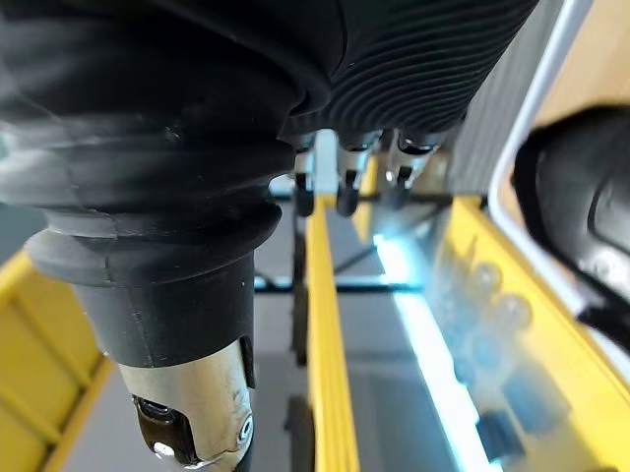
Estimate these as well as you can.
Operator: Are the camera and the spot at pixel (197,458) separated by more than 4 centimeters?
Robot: Yes.
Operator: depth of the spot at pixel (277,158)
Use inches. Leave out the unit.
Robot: 2.6
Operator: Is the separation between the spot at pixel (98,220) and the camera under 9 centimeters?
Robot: Yes.
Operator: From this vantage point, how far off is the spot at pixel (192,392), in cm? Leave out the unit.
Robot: 7.9
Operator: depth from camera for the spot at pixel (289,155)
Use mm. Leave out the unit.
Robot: 70
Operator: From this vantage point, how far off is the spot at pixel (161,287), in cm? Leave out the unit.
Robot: 6.3
